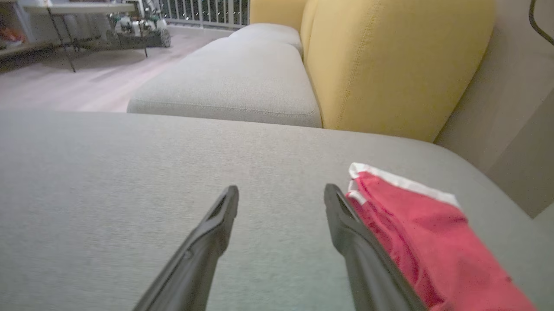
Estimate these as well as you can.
how much farther the surface at [56, 65] is than the surface at [304, 207] - 157.1 cm
the surface at [114, 284] vs the surface at [406, 199] nearer - the surface at [114, 284]
3D dist the surface at [304, 207] to the surface at [114, 284] - 18.8 cm
viewer distance to the surface at [90, 93] - 137.6 cm
